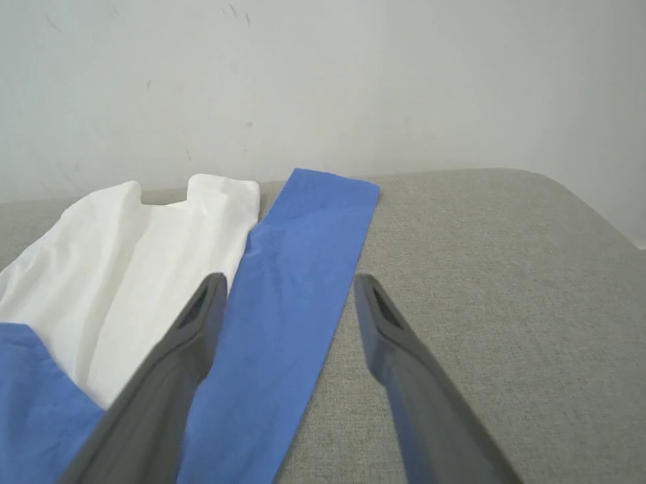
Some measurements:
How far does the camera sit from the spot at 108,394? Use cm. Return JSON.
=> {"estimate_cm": 21.2}
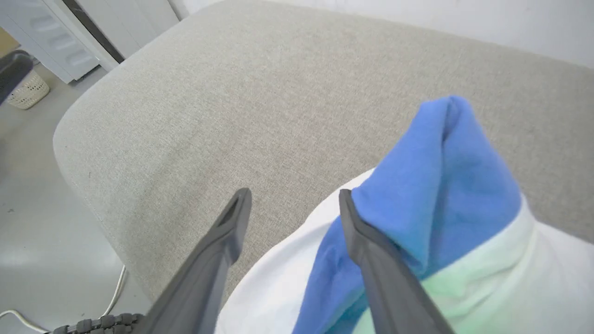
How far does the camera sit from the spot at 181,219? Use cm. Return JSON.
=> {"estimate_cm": 22.6}
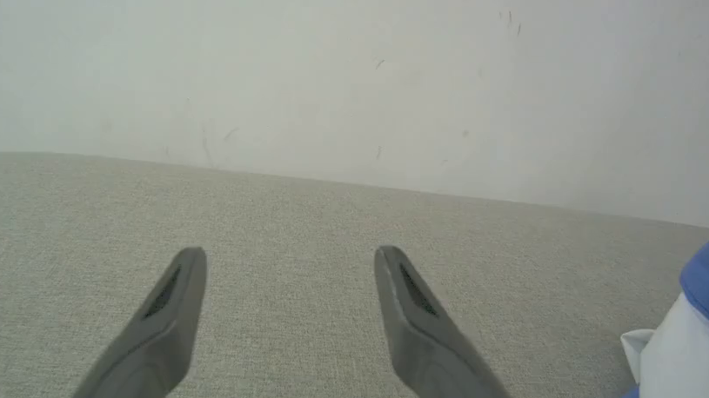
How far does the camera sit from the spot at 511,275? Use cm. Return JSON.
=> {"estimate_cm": 38.4}
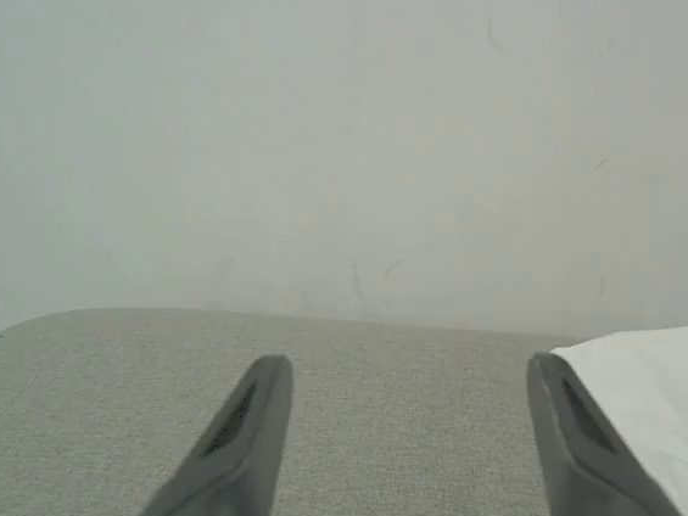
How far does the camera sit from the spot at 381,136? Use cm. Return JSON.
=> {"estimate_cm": 60.9}
